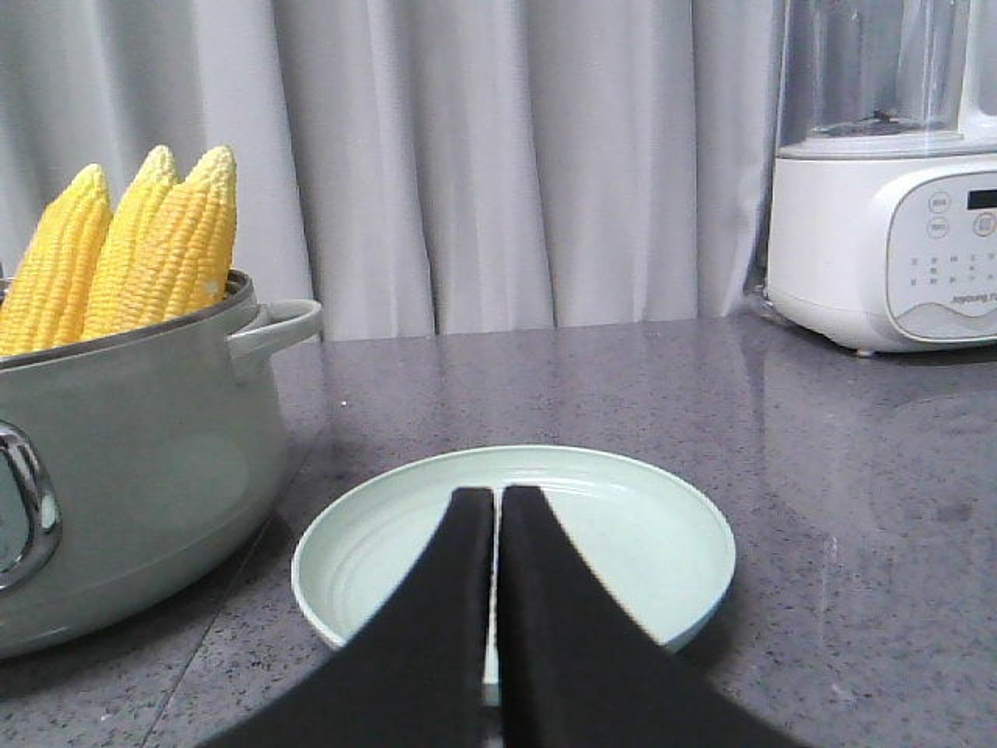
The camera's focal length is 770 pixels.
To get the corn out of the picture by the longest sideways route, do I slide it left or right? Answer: right
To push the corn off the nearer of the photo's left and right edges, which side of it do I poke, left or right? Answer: right
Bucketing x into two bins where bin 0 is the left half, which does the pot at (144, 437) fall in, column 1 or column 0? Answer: column 0
